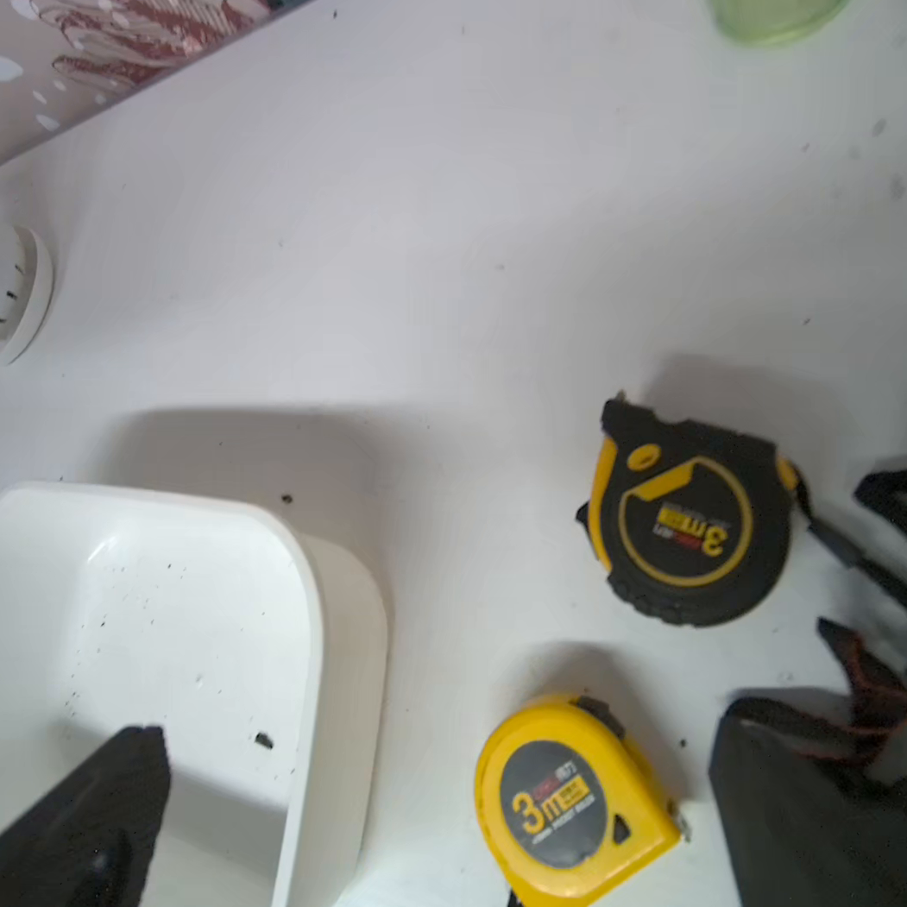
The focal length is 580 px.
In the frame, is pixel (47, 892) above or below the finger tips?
below
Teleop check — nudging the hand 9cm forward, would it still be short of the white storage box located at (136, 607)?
yes
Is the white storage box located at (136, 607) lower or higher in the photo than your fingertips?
higher
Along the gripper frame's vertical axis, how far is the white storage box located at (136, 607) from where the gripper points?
down: 14.8cm
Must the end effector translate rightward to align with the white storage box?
no
